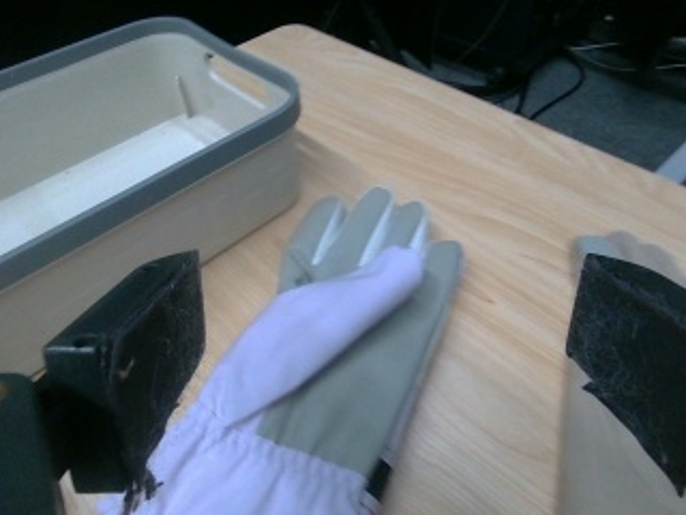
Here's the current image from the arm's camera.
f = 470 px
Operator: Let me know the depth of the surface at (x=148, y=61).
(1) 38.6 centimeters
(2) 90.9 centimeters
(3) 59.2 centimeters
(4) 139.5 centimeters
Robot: 1
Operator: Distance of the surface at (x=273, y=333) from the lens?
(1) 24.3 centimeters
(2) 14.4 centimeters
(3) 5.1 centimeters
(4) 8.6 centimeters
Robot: 1
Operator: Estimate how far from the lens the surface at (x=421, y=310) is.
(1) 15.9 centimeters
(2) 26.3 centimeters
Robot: 2
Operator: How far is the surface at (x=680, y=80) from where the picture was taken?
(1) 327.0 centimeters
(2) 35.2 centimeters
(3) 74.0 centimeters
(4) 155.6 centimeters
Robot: 4
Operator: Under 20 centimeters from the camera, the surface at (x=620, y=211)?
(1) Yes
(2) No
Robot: 2
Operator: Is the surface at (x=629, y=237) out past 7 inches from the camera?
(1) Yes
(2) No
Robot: 1
